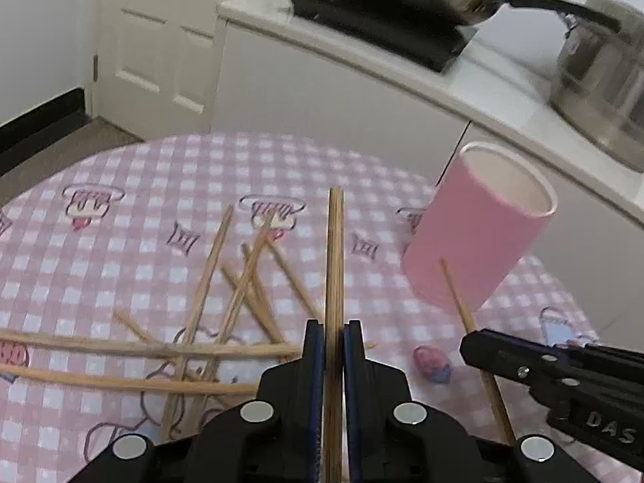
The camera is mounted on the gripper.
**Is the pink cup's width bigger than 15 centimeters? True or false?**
false

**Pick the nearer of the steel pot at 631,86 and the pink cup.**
pink cup

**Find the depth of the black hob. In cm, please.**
51.6

